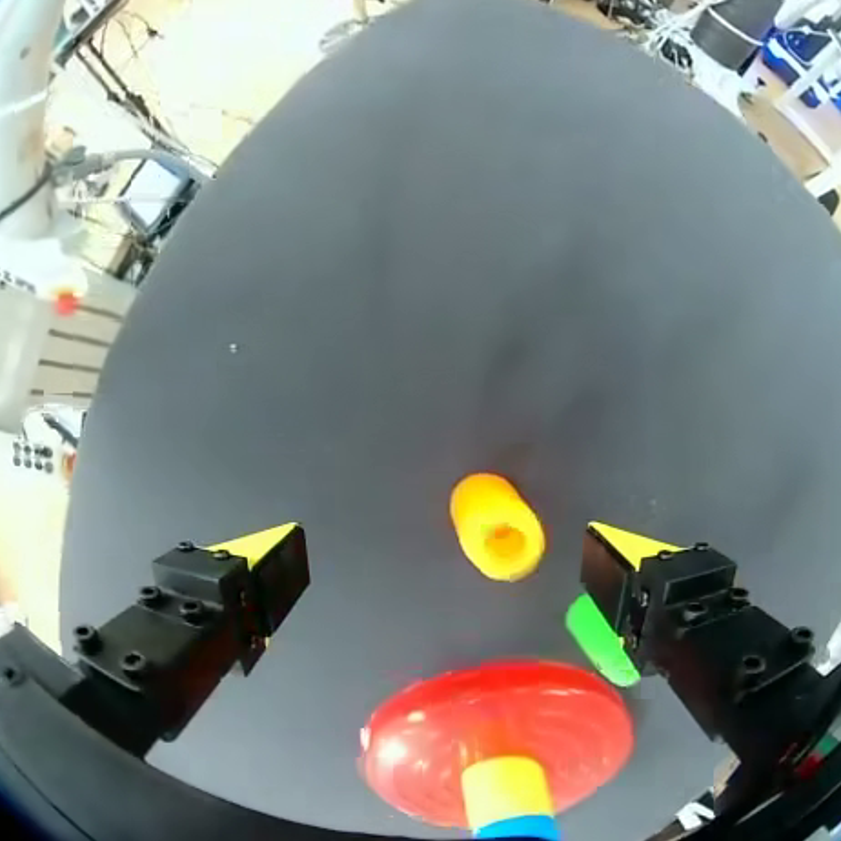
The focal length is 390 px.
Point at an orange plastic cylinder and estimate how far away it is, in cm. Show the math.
Position in the image: (499, 526)
Edge pixels: (464, 551), (525, 503)
Span in pixels = sqrt((525 - 464)^2 + (551 - 503)^2) = 78 px
Physical span ≈ 2.6 cm
Depth = focal length * physical span / span in pixels = 390 * 2.6 / 78 = 13.0 cm
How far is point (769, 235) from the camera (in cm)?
19.4
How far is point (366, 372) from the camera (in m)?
0.18
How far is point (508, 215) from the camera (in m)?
0.18
